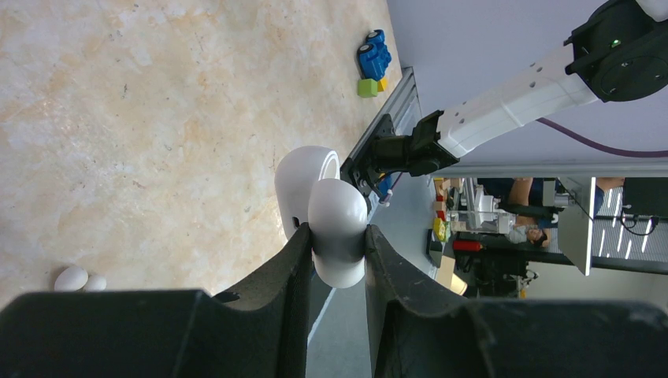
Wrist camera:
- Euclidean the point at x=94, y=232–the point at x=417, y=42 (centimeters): 72.8
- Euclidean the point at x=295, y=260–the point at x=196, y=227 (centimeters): 23.2
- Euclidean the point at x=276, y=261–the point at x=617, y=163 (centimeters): 95.1
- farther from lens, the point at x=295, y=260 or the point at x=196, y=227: point at x=196, y=227
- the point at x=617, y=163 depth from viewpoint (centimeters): 77.9
